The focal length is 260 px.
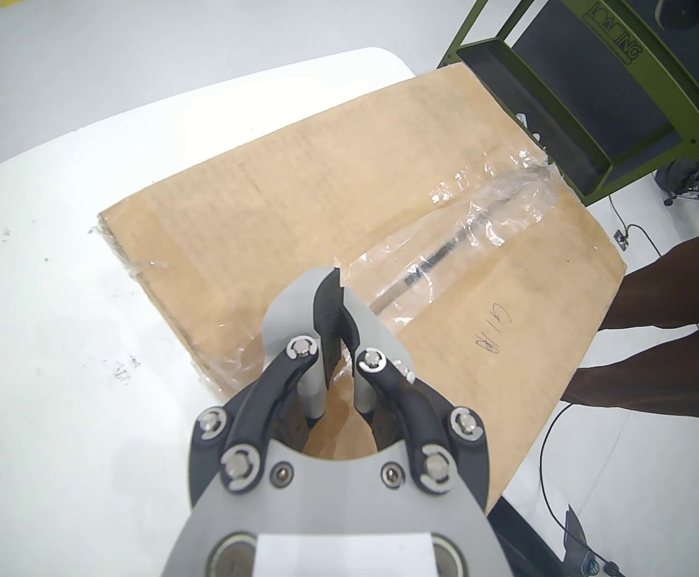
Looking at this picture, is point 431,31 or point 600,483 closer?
point 600,483

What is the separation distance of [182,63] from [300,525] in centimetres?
164.6

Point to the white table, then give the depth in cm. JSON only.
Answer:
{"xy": [56, 272], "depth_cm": 24.3}

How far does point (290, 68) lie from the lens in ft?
1.264

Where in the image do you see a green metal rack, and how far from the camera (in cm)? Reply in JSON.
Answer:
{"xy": [547, 93], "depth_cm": 91.9}

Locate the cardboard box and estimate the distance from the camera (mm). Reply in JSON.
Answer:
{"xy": [272, 217], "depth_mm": 142}

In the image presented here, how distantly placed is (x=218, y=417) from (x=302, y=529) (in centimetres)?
3.8

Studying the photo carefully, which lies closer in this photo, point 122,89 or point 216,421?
point 216,421

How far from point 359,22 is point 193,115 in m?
1.880

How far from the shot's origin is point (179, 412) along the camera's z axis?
0.242 metres

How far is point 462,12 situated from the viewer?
6.294 feet

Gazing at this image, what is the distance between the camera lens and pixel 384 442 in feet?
0.275

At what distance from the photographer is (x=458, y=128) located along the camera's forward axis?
20.1cm

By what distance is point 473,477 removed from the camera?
6.0cm

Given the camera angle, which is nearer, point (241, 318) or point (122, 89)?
point (241, 318)

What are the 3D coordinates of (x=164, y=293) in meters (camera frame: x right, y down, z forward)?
(-0.082, 0.001, 0.118)

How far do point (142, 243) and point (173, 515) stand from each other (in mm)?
252

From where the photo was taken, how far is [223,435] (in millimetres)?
68

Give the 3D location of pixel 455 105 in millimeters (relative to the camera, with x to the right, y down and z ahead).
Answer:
(96, -154, 208)

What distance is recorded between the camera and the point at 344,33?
56.56 inches
